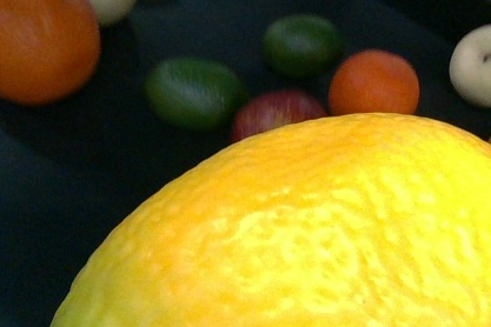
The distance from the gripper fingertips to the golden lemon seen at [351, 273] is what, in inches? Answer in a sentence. The golden lemon seen at [351, 273] sits 1.7 in from the gripper's fingertips.
